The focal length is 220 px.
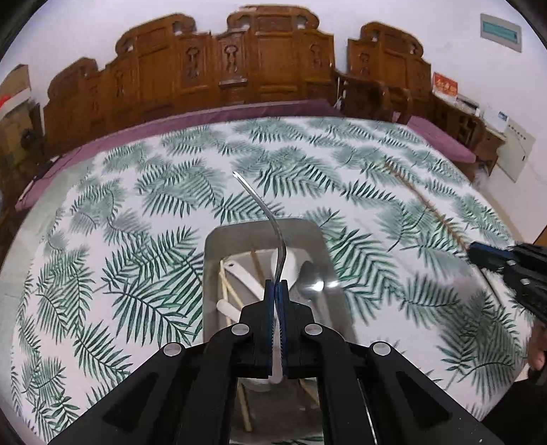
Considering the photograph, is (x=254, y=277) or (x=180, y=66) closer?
(x=254, y=277)

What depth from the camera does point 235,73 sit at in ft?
3.283

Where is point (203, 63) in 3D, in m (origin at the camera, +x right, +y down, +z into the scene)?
(-0.394, -0.894, 0.939)

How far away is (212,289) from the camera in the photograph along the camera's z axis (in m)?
0.210

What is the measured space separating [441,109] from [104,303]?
184.6 cm

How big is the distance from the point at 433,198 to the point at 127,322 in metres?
0.552

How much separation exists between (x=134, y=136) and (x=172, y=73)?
430 mm

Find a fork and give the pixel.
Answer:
(273, 225)

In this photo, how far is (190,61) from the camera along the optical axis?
918 millimetres

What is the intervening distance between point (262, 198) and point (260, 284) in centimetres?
15.1

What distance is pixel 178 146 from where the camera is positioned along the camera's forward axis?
1.624 ft

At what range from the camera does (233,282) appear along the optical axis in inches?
9.42

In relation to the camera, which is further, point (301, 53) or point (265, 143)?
point (301, 53)

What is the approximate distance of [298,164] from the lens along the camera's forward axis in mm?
411

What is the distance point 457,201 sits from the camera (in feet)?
1.169

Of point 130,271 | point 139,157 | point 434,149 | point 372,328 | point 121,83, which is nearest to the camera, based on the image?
point 372,328

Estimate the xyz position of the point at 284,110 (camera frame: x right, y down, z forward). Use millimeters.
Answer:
(52, -563, 999)

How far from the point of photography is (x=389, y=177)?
396 millimetres

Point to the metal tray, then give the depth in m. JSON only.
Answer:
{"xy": [319, 241], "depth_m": 0.228}
